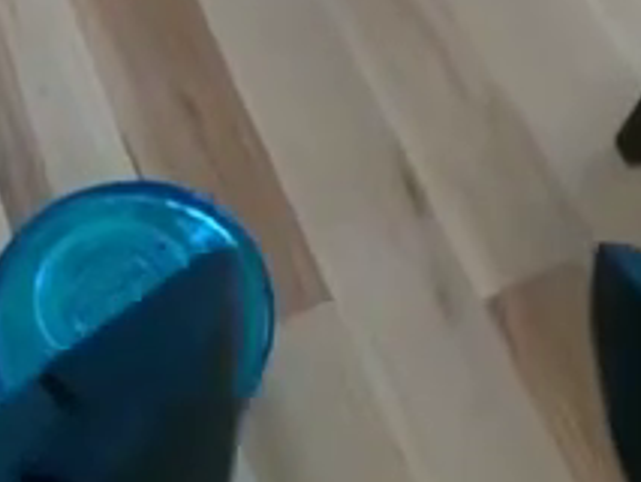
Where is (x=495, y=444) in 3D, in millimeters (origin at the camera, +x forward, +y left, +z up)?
(306, -53, -61)

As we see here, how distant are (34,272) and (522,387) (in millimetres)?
158

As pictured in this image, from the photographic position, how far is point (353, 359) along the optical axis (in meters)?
0.31

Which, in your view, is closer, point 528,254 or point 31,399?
point 31,399

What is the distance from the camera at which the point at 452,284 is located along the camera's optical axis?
322mm

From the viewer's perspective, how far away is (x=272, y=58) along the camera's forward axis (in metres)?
0.35

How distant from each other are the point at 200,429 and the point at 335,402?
0.23 metres

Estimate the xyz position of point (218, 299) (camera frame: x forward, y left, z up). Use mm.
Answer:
(90, 9, -5)

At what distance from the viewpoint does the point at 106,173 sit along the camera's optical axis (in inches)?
12.98

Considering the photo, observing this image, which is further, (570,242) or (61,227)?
(570,242)

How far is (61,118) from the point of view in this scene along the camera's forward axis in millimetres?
335

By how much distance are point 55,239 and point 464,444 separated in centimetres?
14.3

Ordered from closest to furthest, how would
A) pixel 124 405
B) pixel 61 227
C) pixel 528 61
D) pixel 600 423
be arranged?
1. pixel 124 405
2. pixel 61 227
3. pixel 600 423
4. pixel 528 61

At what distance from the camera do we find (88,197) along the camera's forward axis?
0.770ft

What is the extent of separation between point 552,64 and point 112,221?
0.19 m

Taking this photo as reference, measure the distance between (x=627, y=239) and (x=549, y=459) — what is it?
0.256 feet

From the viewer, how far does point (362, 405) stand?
30.8 cm

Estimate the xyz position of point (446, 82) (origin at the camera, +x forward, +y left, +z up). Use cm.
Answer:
(34.6, -4.5, 5.7)

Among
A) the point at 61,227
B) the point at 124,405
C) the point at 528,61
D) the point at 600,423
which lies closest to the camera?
the point at 124,405

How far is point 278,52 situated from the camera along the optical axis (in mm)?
347

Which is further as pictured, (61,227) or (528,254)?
(528,254)

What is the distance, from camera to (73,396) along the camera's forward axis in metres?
0.07

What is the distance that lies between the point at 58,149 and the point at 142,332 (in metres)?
0.26
